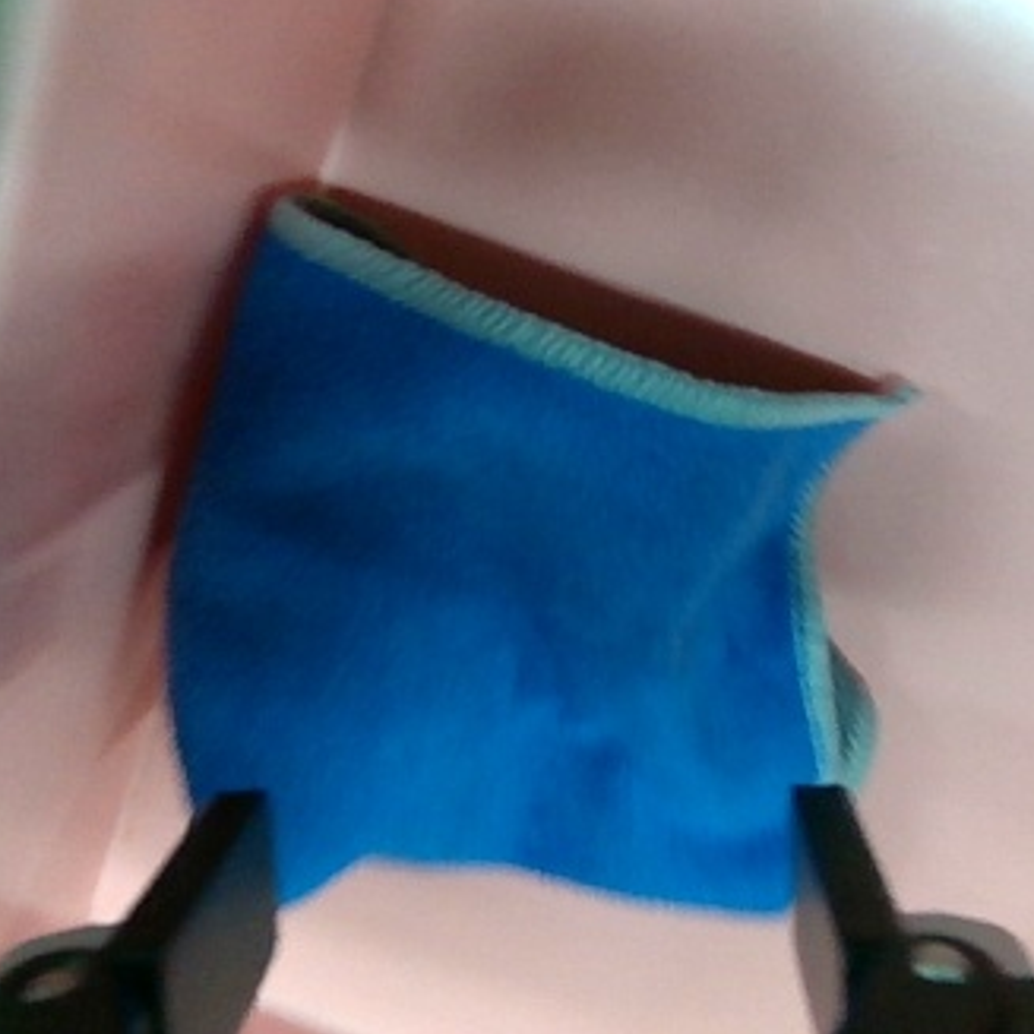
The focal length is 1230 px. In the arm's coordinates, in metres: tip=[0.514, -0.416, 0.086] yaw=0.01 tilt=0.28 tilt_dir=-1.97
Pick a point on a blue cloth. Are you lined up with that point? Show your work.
Blue cloth: at (498, 618)
Where the gripper would land: (582, 619)
Gap right in the picture ≈ -0.015 m
Gap up in the picture ≈ -0.002 m
Picture right, in the arm's axes = (cos(yaw), sin(yaw)) = (cos(0.01), sin(0.01)) = (1.000, 0.010)
Picture up, in the arm's axes = (-sin(yaw), cos(yaw)) = (-0.010, 1.000)
Move = gap right · picture right + gap up · picture up = -0.015 · (1.000, 0.010) + (-0.002) · (-0.010, 1.000) = (-0.015, -0.002) m
Target = tip + move = (0.514, -0.416) + (-0.015, -0.002) = (0.499, -0.418) m
Distance to move = √((-0.015)² + (-0.002)²) = 0.015 m
Lined up (within 0.02 m)? 0.015 < 0.02, so yes
